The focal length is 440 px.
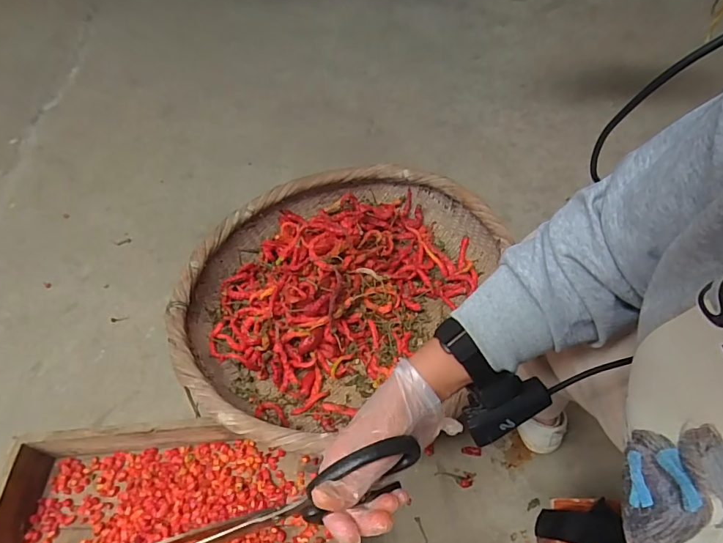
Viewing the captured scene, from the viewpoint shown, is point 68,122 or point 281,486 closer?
point 281,486

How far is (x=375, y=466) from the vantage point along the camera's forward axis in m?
0.303

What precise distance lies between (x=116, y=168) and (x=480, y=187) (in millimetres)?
943

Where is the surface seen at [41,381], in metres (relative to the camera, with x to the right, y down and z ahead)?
(-0.596, 0.208, 0.859)

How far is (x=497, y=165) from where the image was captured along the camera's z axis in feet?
3.657

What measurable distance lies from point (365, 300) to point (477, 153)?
24.81 inches

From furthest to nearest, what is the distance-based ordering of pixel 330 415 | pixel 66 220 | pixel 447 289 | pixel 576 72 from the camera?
pixel 576 72 > pixel 66 220 > pixel 447 289 > pixel 330 415

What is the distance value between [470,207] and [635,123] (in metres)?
0.784

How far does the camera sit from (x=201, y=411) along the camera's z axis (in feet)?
1.882

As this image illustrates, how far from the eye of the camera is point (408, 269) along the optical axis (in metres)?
0.752

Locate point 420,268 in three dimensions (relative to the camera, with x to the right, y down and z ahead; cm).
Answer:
(10.2, -0.4, 75.9)

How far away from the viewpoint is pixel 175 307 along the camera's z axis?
684mm

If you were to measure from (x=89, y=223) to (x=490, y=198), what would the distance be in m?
0.951

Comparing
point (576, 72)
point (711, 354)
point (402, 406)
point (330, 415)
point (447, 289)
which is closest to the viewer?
point (711, 354)

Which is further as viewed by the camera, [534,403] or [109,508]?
[109,508]

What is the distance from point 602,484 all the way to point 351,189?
0.656 metres

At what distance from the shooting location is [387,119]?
124.9cm

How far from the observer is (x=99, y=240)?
1.065 m

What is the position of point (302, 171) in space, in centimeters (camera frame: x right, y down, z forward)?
(-15.5, -27.0, 123.8)

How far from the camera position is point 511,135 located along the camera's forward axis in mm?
1170

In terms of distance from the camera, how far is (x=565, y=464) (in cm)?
67.6

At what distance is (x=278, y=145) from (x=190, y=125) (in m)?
0.262
